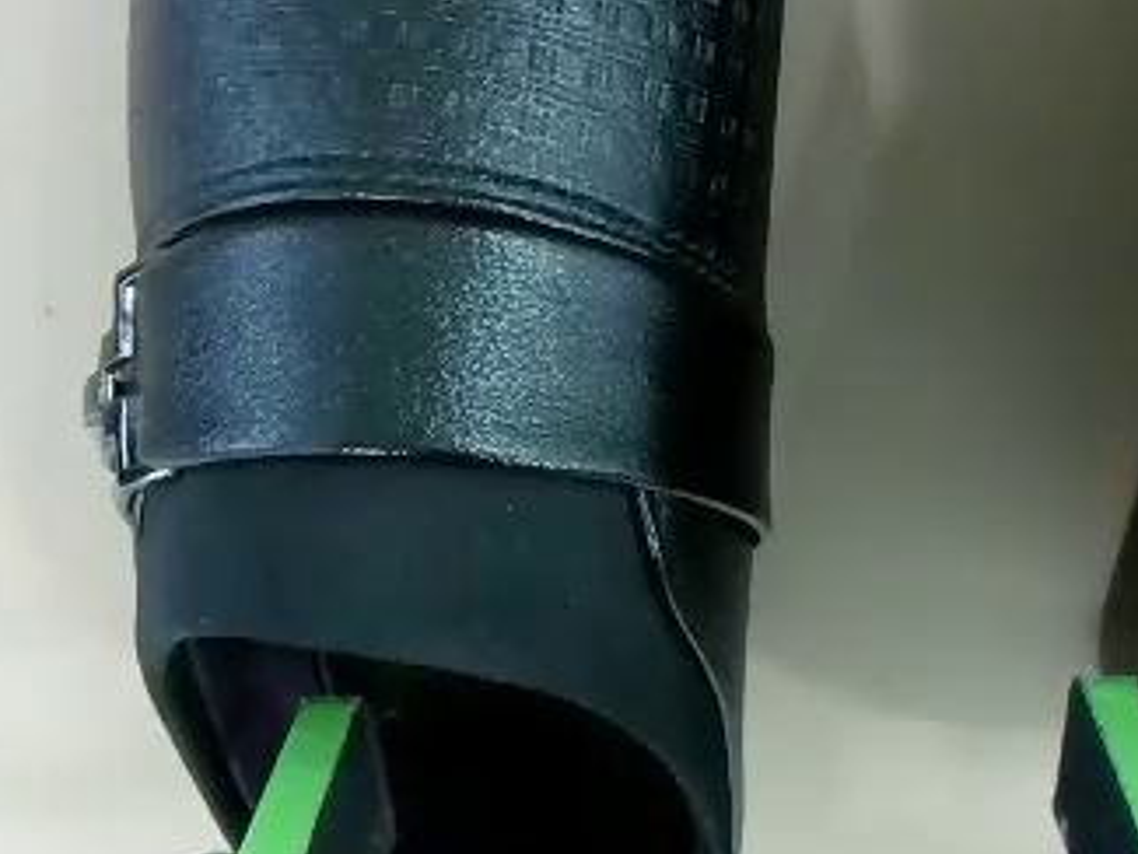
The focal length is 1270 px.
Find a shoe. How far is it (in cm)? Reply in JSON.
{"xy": [435, 379], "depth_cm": 11.3}
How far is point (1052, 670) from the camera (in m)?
0.231
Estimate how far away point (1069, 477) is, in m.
0.211
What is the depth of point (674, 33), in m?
0.124
